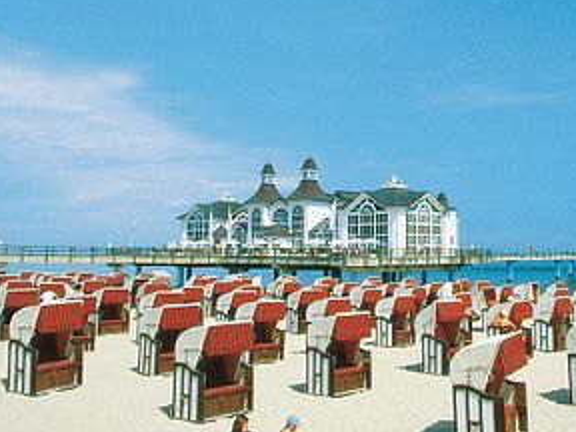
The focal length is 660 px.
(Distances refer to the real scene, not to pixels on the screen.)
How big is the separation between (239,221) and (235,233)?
46.6 inches

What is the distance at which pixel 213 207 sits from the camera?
6602cm

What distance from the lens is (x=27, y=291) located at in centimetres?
1710

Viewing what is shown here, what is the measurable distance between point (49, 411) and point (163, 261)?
138 feet

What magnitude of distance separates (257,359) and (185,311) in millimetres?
2218

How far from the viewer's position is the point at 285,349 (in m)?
16.0

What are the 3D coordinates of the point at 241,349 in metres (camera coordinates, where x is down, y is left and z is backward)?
(1.98, 0.64, -9.87)

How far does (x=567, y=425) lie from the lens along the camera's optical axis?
29.1 feet

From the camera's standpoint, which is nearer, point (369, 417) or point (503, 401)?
point (503, 401)

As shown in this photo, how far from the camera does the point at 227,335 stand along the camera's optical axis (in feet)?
31.9

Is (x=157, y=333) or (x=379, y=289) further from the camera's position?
(x=379, y=289)

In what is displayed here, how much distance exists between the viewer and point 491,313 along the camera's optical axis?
17273 millimetres

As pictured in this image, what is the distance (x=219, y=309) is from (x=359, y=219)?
39.3 meters

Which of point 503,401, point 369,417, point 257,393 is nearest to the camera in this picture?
point 503,401

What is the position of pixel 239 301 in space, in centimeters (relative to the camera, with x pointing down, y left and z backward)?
(231, 120, -1794)

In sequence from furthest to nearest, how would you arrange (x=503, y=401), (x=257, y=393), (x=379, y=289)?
(x=379, y=289), (x=257, y=393), (x=503, y=401)

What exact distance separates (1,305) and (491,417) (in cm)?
1344

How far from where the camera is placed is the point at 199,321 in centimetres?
1343

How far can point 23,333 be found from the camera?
11.8 metres

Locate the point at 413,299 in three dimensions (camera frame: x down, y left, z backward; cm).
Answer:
(233, -350, -1798)

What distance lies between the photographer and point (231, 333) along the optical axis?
9.76 metres

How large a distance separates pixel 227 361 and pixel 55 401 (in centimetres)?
300

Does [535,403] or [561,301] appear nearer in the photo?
[535,403]
